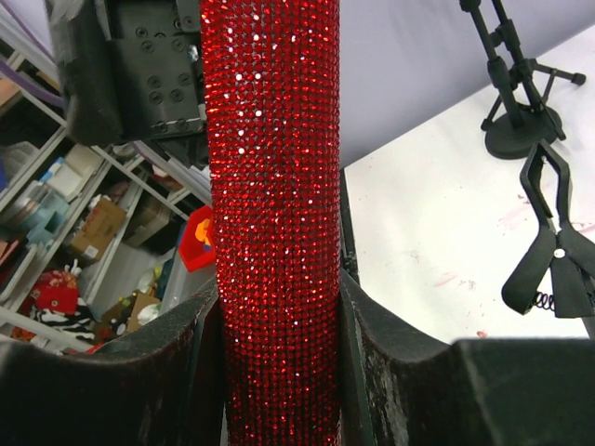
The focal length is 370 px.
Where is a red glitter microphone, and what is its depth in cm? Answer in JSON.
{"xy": [271, 50], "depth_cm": 8.6}
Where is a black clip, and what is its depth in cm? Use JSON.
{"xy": [564, 251], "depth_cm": 15.5}
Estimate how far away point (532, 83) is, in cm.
54.3
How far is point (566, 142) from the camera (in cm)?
53.8
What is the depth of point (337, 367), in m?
0.11
